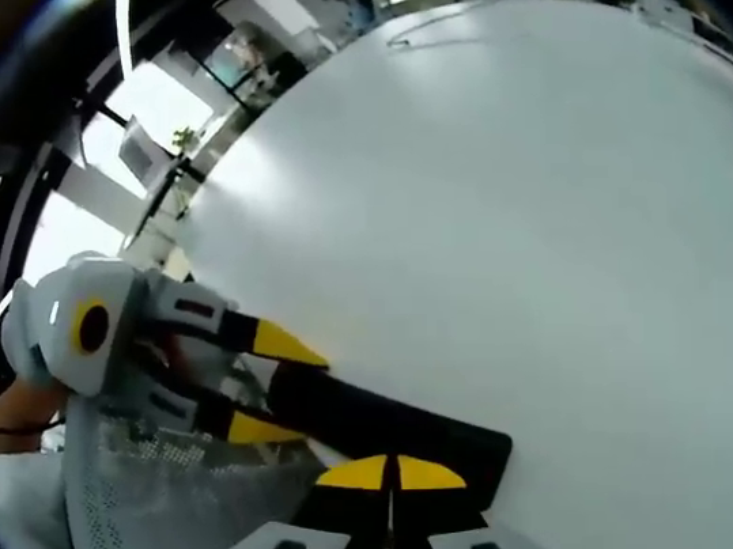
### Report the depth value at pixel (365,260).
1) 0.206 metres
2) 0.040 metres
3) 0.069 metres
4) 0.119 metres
1) 0.206 metres

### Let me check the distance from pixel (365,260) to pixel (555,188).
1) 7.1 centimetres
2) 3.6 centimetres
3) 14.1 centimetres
3) 14.1 centimetres

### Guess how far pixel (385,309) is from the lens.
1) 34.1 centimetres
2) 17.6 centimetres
2) 17.6 centimetres

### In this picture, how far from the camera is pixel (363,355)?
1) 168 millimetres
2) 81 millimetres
1) 168 millimetres

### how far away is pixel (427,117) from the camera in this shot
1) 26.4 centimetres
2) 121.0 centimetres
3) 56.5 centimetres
1) 26.4 centimetres

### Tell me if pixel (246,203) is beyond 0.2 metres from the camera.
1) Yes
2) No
1) Yes

